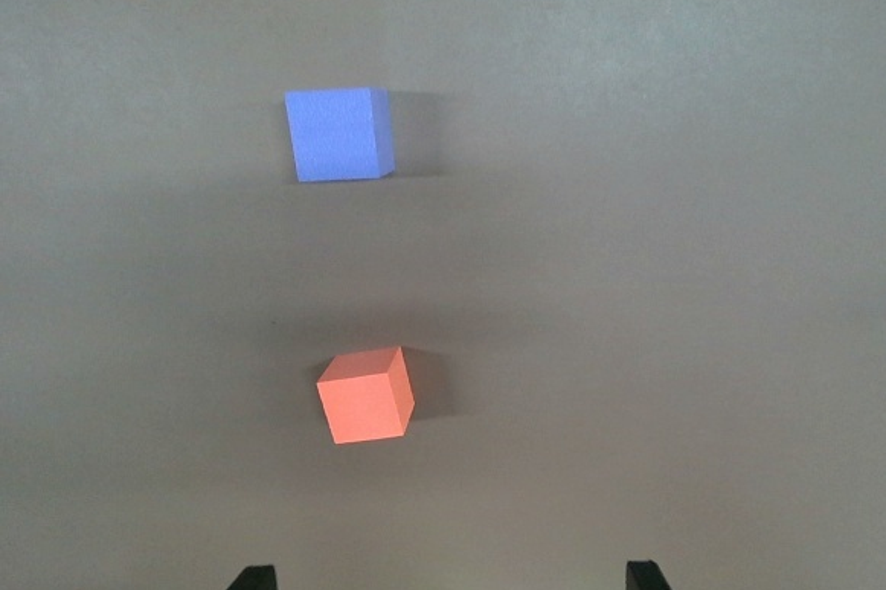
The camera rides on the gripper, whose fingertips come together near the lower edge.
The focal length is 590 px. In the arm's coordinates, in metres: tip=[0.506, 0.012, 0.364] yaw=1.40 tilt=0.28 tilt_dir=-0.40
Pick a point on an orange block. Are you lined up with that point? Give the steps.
Orange block: pixel (363, 386)
Where the gripper would land: (502, 262)
Offset right in the image: about -0.112 m
Offset up in the image: about -0.090 m
Image right, in the arm's axes = (cos(yaw), sin(yaw)) = (cos(1.40), sin(1.40)) = (0.170, 0.985)
Image up, in the arm's axes = (-sin(yaw), cos(yaw)) = (-0.985, 0.170)
Move = offset right * image right + offset up * image up = -0.112 * (0.170, 0.985) + (-0.090) * (-0.985, 0.170) = (0.070, -0.126) m
Goal = tip + move = (0.506, 0.012) + (0.070, -0.126) = (0.576, -0.114) m
Distance to move = sqrt(0.070^2 + (-0.126)^2) = 0.144 m
Lined up (within 0.02 m)? 0.144 >= 0.02, so no
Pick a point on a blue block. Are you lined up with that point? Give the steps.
Blue block: pixel (340, 127)
Where the gripper would land: (502, 262)
Offset right in the image: about -0.109 m
Offset up in the image: about 0.110 m
Image right, in the arm's axes = (cos(yaw), sin(yaw)) = (cos(1.40), sin(1.40)) = (0.170, 0.985)
Image up, in the arm's axes = (-sin(yaw), cos(yaw)) = (-0.985, 0.170)
Move = offset right * image right + offset up * image up = -0.109 * (0.170, 0.985) + 0.110 * (-0.985, 0.170) = (-0.127, -0.089) m
Goal = tip + move = (0.506, 0.012) + (-0.127, -0.089) = (0.379, -0.077) m
Distance to move = sqrt((-0.127)^2 + (-0.089)^2) = 0.155 m
Lined up (within 0.02 m)? 0.155 >= 0.02, so no
